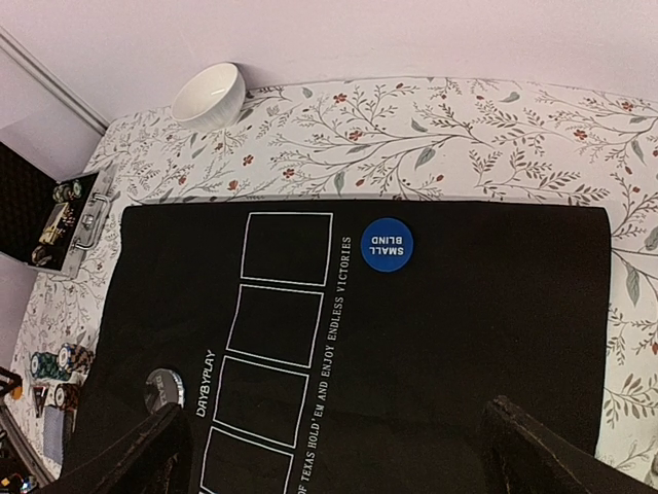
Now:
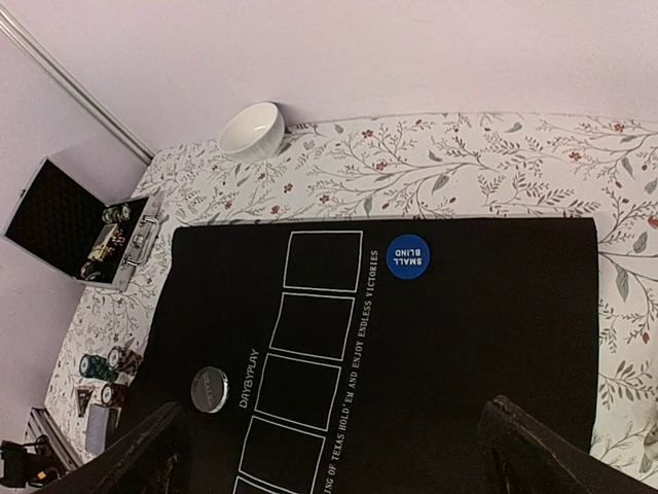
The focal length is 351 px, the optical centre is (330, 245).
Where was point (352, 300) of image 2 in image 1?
[320, 295]
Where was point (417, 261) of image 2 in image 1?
[398, 251]
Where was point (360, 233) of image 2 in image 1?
[330, 215]
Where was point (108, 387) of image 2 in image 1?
[60, 388]
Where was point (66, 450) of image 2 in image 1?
[29, 452]
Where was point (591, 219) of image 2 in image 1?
[603, 209]
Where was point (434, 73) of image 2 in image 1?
[420, 30]
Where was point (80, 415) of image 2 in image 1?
[38, 415]
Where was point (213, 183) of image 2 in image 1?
[167, 155]
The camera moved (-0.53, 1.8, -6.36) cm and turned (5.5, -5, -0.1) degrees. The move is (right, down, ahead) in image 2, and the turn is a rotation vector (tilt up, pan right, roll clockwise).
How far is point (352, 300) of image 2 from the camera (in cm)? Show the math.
Match in image 1: (320, 295)
Lens distortion: small
Without the rotation = (320, 295) rotated by (-5.5, 5, 0.1) degrees = (351, 330)
Disparity in y = 330 − 300 = 30 px
Pixels from centre = 330 − 245 = 85 px
Depth = (focal length × move down − pixels from centre × move ahead) / disparity = (351 × 1.8 − 85 × (-6.36)) / 30 = (631.8 − (-540.6)) / 30 = 1172.4 / 30 = 39.1 cm
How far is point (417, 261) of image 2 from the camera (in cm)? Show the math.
Match in image 1: (398, 251)
Lens distortion: small
Without the rotation = (398, 251) rotated by (-5.5, 5, 0.1) degrees = (431, 286)
Disparity in y = 286 − 261 = 25 px
Pixels from centre = 286 − 245 = 41 px
Depth = (focal length × move down − pixels from centre × move ahead) / disparity = (351 × 1.8 − 41 × (-6.36)) / 25 = (631.8 − (-260.76)) / 25 = 892.56 / 25 = 35.7 cm
